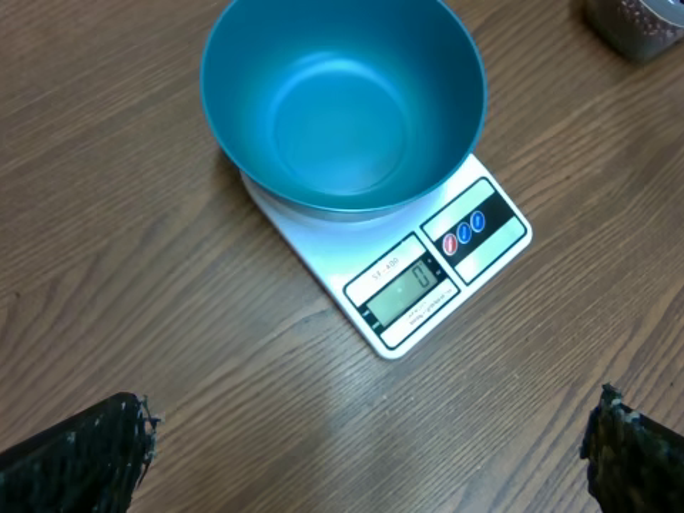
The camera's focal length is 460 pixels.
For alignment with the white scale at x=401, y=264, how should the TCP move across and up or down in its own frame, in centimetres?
Shift 2 cm right and 8 cm down.
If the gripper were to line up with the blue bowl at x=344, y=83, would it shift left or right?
Pretty sure it's left.
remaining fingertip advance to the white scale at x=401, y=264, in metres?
That'd be 0.22 m.
